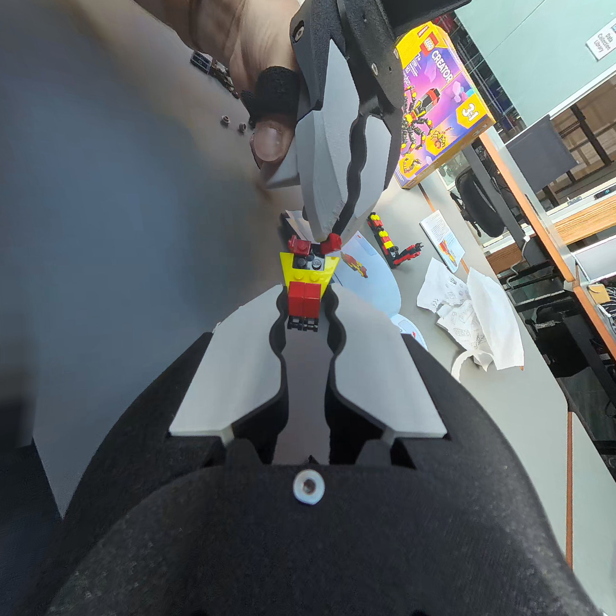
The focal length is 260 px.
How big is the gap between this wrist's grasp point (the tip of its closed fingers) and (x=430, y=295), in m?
0.269

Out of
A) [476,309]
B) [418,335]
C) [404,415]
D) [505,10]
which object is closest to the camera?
[404,415]

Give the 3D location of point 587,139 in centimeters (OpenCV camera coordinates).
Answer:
(461.1, -277.2, 425.7)

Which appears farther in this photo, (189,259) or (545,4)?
(545,4)

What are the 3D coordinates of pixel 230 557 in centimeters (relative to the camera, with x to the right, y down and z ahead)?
(-1.2, 3.9, 4.1)

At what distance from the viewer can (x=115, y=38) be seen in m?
0.201

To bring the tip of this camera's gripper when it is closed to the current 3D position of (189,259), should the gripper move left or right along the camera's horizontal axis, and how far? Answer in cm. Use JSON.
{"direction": "left", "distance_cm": 7.8}

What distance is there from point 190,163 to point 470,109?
39.0 centimetres

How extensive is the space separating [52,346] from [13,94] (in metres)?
0.149

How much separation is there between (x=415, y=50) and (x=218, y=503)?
0.563 m

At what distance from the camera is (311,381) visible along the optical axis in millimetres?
193

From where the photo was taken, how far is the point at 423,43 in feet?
1.229

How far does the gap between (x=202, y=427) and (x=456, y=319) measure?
13.85 inches

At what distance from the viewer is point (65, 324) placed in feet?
0.402

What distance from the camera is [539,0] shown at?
2557 millimetres

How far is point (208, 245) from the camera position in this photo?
18.4 cm

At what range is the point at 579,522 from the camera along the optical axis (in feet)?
1.238

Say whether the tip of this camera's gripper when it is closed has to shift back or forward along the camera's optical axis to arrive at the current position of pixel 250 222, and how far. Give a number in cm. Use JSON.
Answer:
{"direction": "forward", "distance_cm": 7.2}

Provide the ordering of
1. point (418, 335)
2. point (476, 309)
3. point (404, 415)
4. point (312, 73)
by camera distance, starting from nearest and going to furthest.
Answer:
1. point (404, 415)
2. point (312, 73)
3. point (418, 335)
4. point (476, 309)

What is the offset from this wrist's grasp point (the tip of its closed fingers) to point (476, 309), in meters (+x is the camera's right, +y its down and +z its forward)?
(0.220, 0.012, 0.193)

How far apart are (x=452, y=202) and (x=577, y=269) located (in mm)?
1763

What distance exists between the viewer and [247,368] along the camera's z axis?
3.12 inches

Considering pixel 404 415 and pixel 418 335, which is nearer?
pixel 404 415

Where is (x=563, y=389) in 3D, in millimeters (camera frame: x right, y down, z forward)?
(3150, 1010, 3186)

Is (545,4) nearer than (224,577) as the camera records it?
No

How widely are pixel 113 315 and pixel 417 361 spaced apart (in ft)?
0.484

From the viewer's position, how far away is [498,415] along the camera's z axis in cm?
35.3
